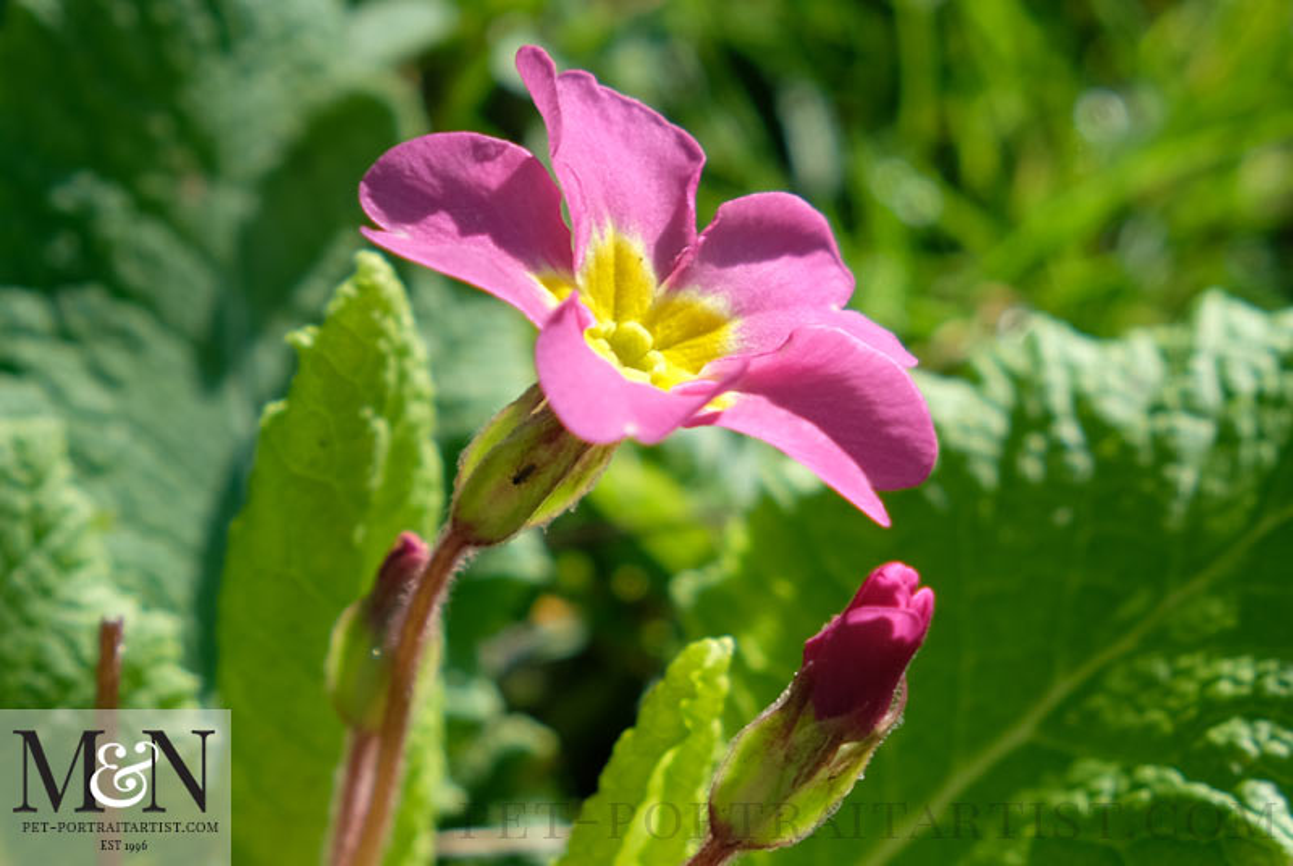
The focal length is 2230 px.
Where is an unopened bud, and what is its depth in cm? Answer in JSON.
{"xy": [823, 718], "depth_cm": 10.5}
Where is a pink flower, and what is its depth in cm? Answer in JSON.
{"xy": [660, 290], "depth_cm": 11.4}
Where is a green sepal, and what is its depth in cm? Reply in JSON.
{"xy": [786, 773], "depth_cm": 10.7}
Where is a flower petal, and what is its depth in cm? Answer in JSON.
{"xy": [776, 273], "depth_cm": 11.3}
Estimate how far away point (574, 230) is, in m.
0.11
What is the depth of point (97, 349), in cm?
15.1
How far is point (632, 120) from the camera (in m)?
0.11
